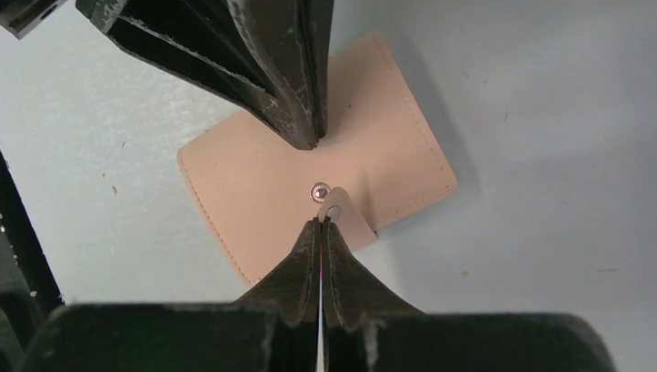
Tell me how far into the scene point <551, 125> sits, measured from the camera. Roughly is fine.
7 in
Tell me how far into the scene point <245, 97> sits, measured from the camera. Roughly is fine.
5 in
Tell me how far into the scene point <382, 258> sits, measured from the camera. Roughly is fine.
8 in
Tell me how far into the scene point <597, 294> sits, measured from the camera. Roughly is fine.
8 in
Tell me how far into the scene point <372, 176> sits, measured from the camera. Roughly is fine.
6 in
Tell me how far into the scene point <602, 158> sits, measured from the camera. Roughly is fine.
7 in
